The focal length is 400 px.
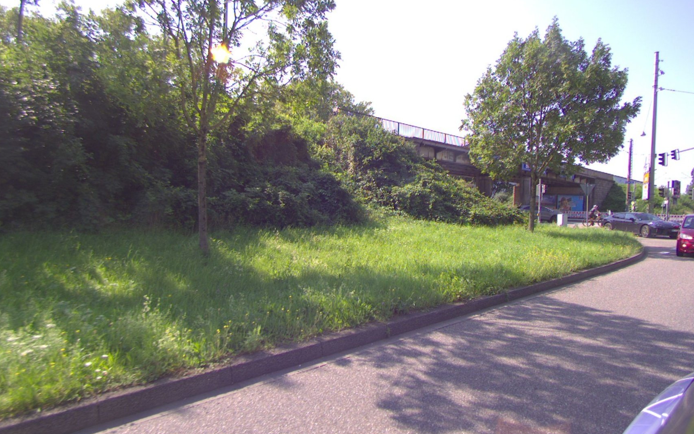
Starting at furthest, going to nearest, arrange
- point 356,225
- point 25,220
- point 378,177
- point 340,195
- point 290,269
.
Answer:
point 378,177
point 340,195
point 356,225
point 25,220
point 290,269

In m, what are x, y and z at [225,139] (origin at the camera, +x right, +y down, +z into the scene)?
(-3.82, -2.34, 12.47)

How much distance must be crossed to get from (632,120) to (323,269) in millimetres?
12970

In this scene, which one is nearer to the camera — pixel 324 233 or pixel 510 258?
pixel 510 258

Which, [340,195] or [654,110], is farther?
[654,110]

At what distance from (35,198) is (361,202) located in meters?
11.3

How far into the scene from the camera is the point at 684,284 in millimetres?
8391

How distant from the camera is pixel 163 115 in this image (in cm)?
1051

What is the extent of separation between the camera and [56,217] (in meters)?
8.32

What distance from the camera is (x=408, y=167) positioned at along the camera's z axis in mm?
21365

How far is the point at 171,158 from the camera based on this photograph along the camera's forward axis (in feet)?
42.5

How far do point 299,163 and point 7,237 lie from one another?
10.2 m

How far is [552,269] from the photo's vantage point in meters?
8.39

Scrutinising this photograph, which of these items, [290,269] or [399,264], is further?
[399,264]

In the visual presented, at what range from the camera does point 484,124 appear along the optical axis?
18.7m

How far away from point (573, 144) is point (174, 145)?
14.2 meters

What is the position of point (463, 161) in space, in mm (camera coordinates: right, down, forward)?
(11257, -5200, 39277)

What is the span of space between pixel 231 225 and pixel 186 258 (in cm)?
339

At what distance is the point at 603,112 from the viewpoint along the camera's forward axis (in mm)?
16231

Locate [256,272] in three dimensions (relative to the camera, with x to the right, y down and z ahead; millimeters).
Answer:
(-1549, 915, 6841)

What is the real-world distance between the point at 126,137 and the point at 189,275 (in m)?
5.09

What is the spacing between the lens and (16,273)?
544cm

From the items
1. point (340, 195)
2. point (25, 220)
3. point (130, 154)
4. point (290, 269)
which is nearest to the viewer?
point (290, 269)
